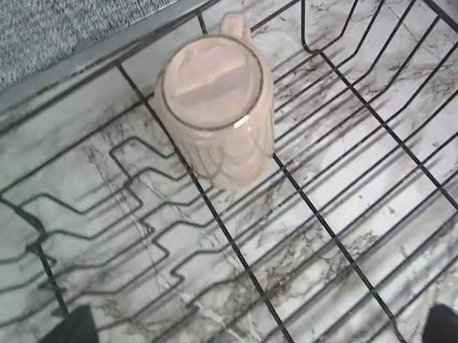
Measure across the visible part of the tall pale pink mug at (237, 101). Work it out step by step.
True size ≈ 7.8 cm
Edge pixels: (174, 142), (272, 80)
Apparent size = √((272 − 174)² + (142 − 80)²) = 116 px
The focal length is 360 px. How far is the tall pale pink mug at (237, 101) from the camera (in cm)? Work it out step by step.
Distance from the camera = focal length × true size / apparent size = 360 × 7.8 / 116 = 24.2 cm
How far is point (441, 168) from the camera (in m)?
0.358
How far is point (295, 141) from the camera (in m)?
0.370
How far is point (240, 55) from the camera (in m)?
0.243
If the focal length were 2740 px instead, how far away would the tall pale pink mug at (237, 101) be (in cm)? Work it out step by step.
Distance from the camera = focal length × true size / apparent size = 2740 × 7.8 / 116 = 184.2 cm
